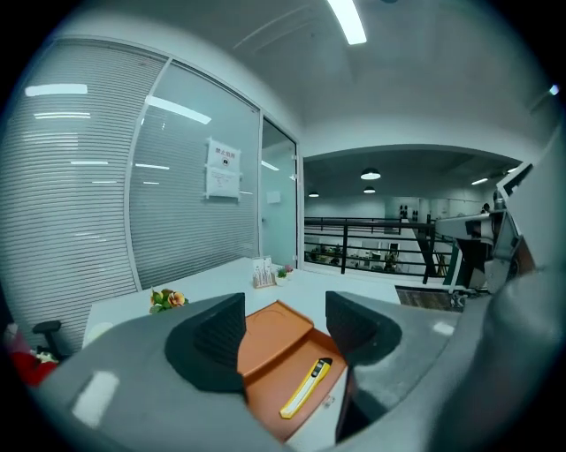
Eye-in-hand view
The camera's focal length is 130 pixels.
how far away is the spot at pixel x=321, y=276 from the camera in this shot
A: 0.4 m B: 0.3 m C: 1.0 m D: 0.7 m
D
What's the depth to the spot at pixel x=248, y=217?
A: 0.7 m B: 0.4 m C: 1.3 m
C
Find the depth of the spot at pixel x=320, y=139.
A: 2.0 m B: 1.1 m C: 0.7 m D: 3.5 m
A
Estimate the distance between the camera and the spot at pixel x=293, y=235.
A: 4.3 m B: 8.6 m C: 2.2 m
C
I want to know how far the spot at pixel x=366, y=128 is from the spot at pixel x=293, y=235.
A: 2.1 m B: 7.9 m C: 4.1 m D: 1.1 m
A
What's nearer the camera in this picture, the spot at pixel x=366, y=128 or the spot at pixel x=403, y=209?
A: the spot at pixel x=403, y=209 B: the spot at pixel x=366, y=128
B
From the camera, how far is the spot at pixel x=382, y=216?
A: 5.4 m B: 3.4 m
A
